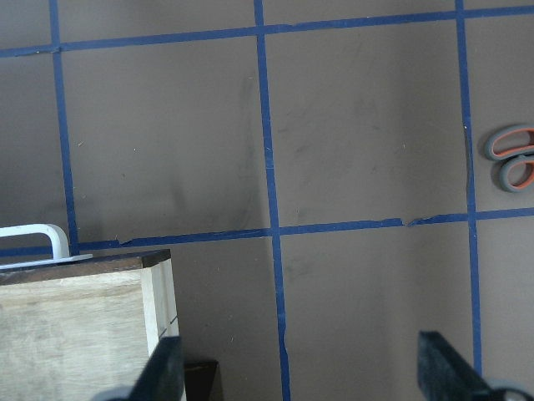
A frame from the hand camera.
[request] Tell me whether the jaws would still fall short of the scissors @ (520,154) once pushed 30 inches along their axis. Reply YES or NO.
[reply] NO
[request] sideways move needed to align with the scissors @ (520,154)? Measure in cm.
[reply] Close to 28.3 centimeters right.
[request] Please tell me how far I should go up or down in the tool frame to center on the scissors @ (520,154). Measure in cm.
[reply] You'd move 8.2 centimeters up.
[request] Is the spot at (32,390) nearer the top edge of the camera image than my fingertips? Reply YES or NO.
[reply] NO.
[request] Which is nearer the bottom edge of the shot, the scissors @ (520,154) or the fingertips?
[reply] The fingertips are nearer the bottom of the shot than the scissors @ (520,154).
